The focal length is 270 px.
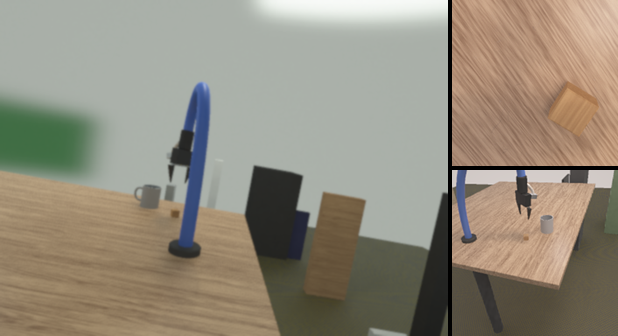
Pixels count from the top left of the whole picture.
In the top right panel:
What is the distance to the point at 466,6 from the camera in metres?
0.22

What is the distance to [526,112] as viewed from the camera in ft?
0.77

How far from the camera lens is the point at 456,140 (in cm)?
25.0

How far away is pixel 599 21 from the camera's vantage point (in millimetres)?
211

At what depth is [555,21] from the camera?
0.709 ft

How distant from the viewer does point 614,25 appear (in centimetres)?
21.0

